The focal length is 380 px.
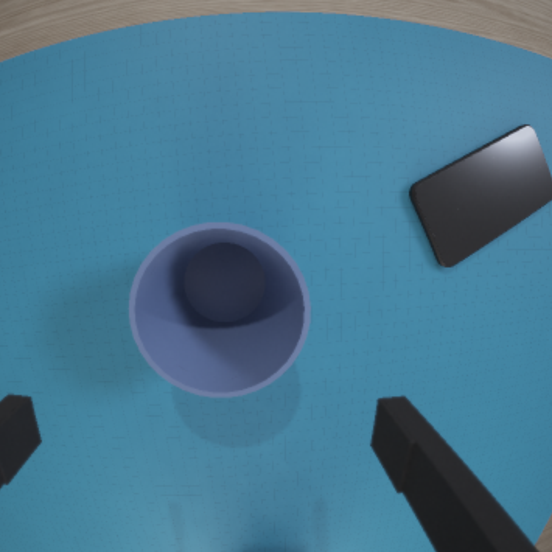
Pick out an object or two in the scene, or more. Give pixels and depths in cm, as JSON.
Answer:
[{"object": "phone", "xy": [482, 195], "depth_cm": 25.6}, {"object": "cup", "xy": [220, 310], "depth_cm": 25.6}]

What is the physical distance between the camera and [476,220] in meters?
0.259

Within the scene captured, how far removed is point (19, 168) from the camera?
0.226m

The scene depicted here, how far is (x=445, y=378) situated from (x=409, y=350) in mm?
48

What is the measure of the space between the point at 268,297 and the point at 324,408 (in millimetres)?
106

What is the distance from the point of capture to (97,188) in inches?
9.30

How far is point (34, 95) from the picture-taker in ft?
0.714

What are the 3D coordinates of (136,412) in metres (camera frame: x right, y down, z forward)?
(-0.109, 0.107, 0.268)

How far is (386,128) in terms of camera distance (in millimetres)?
249

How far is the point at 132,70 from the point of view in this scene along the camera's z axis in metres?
0.224

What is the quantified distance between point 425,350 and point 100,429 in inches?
10.76

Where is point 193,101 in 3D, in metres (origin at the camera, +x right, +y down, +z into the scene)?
(-0.053, -0.119, 0.233)

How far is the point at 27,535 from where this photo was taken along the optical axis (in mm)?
284

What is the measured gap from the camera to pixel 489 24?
87.4 cm

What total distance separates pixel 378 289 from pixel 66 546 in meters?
0.416
